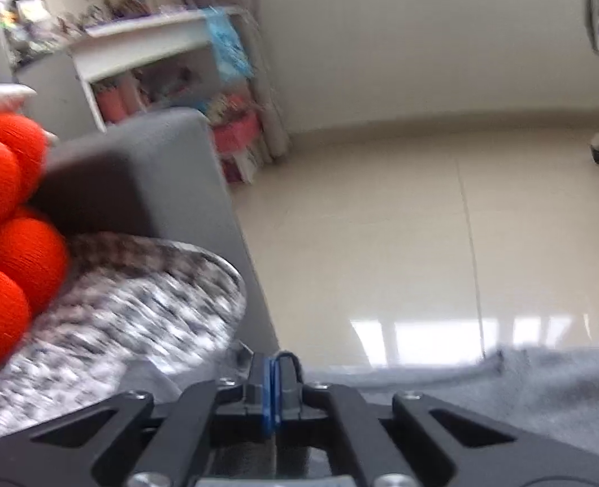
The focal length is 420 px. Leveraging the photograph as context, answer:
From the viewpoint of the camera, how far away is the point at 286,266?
1182 millimetres

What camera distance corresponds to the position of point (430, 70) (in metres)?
1.65

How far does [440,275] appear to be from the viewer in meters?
0.98

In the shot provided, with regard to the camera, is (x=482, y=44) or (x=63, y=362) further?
(x=482, y=44)

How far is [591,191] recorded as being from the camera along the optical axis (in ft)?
3.61

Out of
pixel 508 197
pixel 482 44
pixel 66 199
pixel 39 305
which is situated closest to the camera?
pixel 39 305

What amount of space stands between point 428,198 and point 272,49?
1.02 meters

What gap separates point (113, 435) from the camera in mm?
67

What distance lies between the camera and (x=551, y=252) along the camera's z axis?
930 millimetres

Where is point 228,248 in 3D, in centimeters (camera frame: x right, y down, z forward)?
(-10.4, 0.7, 60.3)

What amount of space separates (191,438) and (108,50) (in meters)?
1.15

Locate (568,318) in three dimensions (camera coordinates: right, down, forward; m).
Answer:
(0.569, 0.150, 0.739)

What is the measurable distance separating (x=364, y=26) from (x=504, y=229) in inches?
43.03

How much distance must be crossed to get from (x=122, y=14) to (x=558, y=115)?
193.8 centimetres

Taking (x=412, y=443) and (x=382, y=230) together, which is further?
(x=382, y=230)

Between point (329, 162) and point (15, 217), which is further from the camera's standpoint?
point (329, 162)

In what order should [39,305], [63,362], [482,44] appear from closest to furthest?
[63,362] < [39,305] < [482,44]

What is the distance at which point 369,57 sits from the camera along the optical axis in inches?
66.74

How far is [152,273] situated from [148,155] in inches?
5.38

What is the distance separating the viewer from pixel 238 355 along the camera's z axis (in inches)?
10.94

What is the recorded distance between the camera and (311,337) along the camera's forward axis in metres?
0.92

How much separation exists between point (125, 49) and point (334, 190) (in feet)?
2.85

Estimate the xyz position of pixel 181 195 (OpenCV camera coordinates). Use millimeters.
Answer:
(-145, -61, 504)
